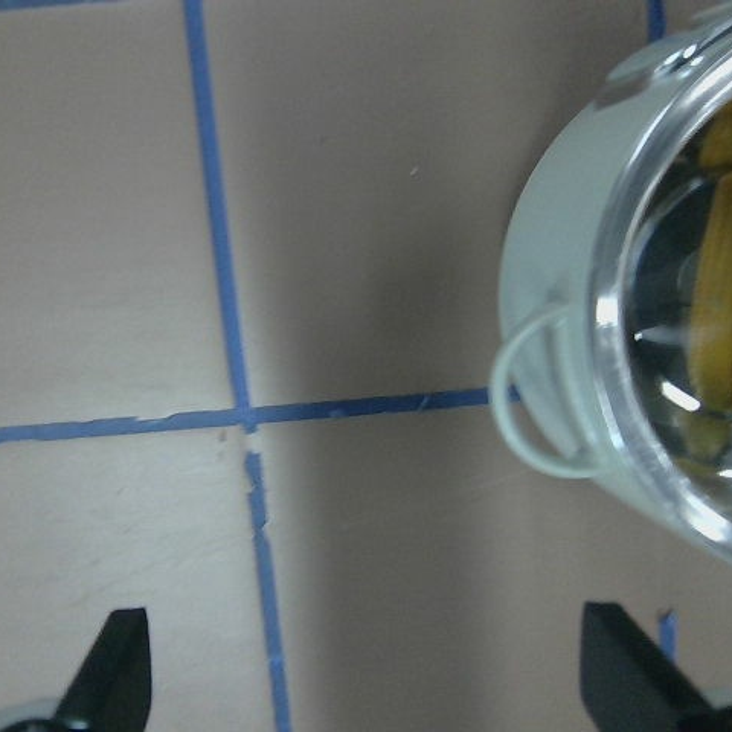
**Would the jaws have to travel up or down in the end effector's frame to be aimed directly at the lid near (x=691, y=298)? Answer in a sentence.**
For pointing at the lid near (x=691, y=298), the required vertical shift in the end effector's frame is up.

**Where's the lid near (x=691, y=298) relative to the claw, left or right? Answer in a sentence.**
With the gripper as reference, the lid near (x=691, y=298) sits to the right.

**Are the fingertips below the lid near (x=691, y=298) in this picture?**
Yes.

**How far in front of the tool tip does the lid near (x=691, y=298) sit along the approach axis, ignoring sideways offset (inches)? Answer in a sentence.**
The gripper's remaining advance to be level with the lid near (x=691, y=298) is 8.0 inches.

